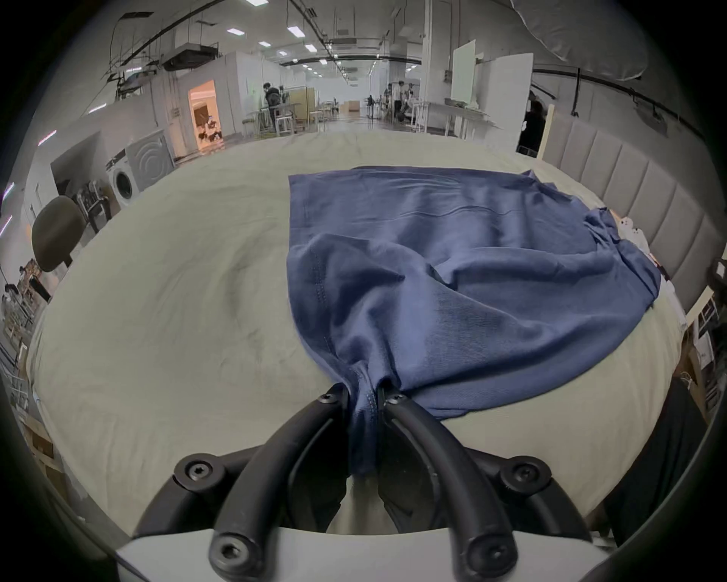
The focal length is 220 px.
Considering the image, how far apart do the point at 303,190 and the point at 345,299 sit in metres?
0.180

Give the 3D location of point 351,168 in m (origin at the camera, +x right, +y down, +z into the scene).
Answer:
(-0.021, -0.208, 0.324)

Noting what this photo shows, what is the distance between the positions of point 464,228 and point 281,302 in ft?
0.588

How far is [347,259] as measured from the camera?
0.497ft

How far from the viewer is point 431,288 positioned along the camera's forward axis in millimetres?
133

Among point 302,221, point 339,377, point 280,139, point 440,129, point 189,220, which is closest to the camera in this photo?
point 339,377

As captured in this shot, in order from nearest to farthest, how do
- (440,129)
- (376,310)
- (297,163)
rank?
(376,310) → (297,163) → (440,129)

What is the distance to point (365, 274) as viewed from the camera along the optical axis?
0.148 meters

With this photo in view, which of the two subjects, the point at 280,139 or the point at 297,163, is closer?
the point at 297,163

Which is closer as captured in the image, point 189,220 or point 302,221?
point 302,221

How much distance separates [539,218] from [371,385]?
32.3 cm

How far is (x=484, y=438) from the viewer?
8.9cm

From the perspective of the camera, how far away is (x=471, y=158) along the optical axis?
1.532 ft

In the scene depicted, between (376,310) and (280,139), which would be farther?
(280,139)

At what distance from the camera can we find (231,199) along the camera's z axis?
25.9 centimetres

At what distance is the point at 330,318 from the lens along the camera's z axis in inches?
5.17

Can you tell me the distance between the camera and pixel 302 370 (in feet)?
0.360

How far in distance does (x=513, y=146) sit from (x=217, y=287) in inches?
126.64

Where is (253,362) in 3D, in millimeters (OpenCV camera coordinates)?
(-64, 41, 110)

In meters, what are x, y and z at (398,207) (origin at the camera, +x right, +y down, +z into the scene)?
(0.037, -0.089, 0.217)

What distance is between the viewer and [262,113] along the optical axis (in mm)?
4051

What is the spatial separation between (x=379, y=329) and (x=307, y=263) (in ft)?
0.222

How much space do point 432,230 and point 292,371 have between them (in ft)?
0.549
